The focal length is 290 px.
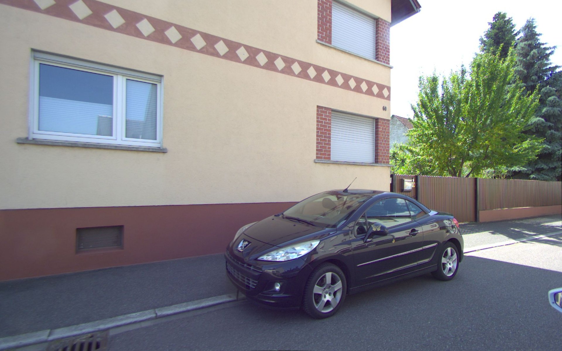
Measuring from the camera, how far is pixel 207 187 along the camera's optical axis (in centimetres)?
557

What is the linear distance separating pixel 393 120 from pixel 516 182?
23931 millimetres

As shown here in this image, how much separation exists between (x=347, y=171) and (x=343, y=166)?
0.60 ft

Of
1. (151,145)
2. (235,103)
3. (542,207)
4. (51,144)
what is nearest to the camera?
(51,144)

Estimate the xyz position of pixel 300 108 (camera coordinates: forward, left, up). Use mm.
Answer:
(6793, -401, 1579)

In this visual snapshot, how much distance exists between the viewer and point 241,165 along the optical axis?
5.98m

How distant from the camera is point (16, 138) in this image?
13.3 ft

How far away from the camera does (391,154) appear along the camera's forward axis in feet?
101

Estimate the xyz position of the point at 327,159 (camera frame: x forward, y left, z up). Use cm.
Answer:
(716, -109, 43)

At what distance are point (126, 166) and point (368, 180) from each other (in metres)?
5.99

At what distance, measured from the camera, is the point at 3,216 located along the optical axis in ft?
13.2

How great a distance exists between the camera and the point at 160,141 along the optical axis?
513 centimetres

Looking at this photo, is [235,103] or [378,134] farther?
[378,134]

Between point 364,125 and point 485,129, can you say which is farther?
point 485,129

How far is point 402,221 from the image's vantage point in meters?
4.04

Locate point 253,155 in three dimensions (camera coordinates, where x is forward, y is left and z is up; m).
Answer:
(6.11, 0.63, 0.46)

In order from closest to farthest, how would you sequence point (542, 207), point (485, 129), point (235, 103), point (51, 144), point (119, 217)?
1. point (51, 144)
2. point (119, 217)
3. point (235, 103)
4. point (485, 129)
5. point (542, 207)

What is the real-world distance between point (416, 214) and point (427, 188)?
6.12 meters

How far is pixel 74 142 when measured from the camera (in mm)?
4411

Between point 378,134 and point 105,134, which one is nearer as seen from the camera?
point 105,134

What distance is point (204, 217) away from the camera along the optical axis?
5.57 m

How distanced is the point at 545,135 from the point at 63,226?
2021 centimetres

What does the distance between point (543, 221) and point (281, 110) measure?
1154cm
